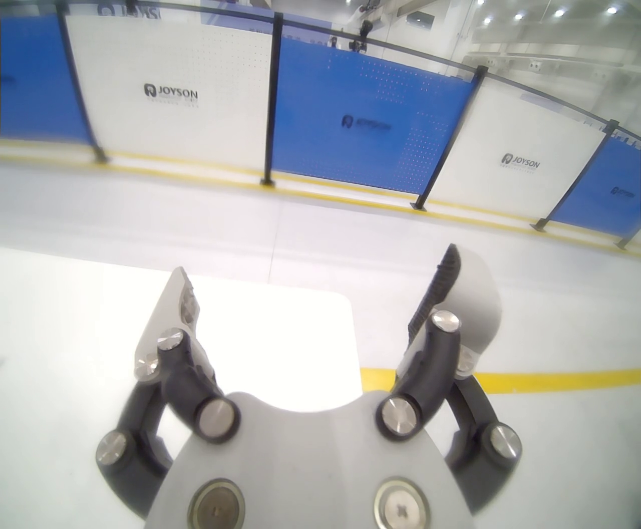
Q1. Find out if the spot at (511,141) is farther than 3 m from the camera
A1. Nope

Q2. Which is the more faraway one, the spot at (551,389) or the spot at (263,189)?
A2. The spot at (263,189)

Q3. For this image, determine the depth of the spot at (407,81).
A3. 1.68 m

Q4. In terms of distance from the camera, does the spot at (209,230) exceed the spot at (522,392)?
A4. Yep

